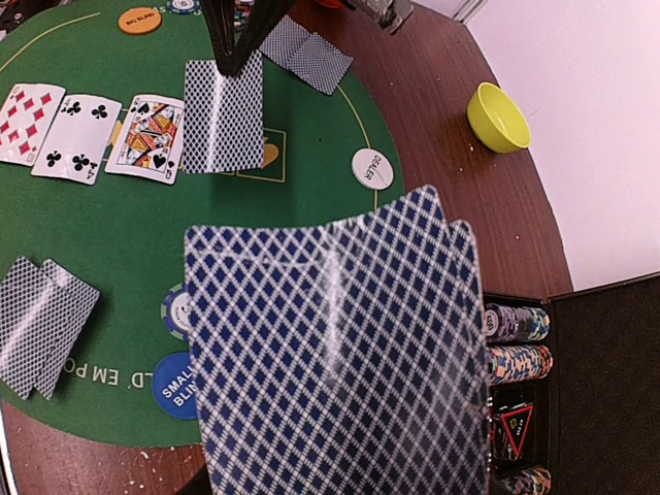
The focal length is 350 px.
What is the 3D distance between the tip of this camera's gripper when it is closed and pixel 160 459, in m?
0.186

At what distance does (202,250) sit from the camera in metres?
0.068

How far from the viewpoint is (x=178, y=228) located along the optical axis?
25.1 centimetres

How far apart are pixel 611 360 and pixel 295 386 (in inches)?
16.05

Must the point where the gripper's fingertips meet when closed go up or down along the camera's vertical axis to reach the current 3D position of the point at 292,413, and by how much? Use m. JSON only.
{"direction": "up", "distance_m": 0.024}

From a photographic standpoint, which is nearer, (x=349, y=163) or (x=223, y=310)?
(x=223, y=310)

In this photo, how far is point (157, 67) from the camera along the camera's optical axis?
11.18 inches

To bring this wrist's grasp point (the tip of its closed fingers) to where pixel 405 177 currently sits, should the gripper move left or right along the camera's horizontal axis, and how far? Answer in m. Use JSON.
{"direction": "right", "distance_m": 0.076}

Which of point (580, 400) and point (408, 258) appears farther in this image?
point (580, 400)

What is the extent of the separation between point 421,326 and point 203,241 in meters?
0.046

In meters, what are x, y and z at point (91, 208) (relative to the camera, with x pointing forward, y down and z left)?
(0.223, -0.028, 0.187)

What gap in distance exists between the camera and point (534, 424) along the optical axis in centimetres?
31.6

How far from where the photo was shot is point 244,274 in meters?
0.068

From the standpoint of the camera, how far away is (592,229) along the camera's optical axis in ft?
1.478

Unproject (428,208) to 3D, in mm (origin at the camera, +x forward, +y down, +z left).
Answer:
(71, -7, -19)

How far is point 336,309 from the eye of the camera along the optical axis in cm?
6.7

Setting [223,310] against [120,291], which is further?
[120,291]

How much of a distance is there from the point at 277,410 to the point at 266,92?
33.3cm

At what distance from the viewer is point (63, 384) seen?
0.584 ft

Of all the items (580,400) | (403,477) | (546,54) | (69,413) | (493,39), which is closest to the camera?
(403,477)

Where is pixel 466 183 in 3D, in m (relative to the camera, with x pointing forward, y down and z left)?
(0.418, -0.078, -0.167)

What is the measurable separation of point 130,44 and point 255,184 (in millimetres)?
211

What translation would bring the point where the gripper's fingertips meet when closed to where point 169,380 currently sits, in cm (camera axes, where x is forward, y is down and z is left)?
(11.9, 3.8, 11.5)

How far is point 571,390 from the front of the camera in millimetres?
317

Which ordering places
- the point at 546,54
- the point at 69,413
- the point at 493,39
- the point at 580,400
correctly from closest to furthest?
1. the point at 69,413
2. the point at 580,400
3. the point at 546,54
4. the point at 493,39

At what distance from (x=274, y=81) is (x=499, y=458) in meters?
0.459

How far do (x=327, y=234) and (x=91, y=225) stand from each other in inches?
9.20
